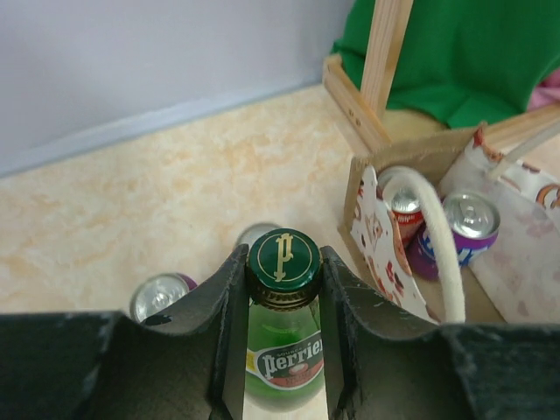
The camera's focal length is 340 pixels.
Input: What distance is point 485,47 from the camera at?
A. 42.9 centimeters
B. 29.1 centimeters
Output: A.
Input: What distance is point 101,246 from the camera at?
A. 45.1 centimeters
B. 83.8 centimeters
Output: A.
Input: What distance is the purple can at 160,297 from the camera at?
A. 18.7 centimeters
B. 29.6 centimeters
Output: B.
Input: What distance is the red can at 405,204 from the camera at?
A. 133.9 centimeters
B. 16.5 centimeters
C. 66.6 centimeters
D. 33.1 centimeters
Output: D.
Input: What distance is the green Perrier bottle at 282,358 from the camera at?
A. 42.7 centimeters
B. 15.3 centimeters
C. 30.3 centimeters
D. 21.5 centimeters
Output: B.
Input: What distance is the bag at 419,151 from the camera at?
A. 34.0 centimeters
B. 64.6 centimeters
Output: A.
